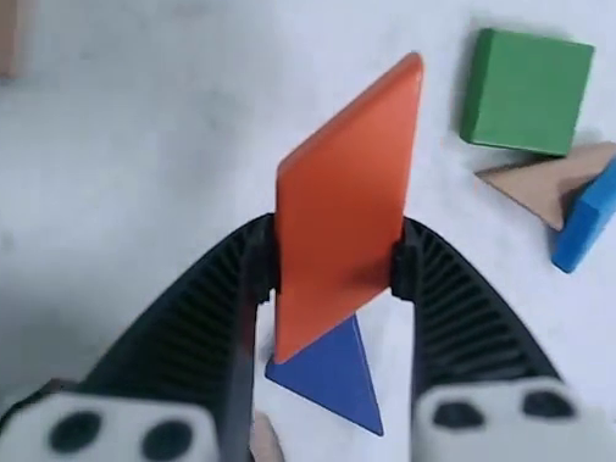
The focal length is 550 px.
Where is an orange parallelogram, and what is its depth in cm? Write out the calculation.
Location: (343, 201)
Opposite edges: (276, 197), (403, 216)
Size in pixels = √((403 - 276)² + (216 - 197)²) = 128 px
Physical size ≈ 2.8 cm
Distance from the camera = focal length · physical size / size in pixels = 550 · 2.8 / 128 = 12.0 cm
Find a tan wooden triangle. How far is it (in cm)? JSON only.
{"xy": [545, 181], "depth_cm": 20.6}
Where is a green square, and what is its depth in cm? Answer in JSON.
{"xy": [528, 90], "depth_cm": 19.5}
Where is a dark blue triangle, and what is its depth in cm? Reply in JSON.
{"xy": [328, 366], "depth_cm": 21.9}
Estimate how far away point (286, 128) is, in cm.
20.0
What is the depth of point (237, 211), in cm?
20.4
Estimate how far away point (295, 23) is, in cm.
19.2
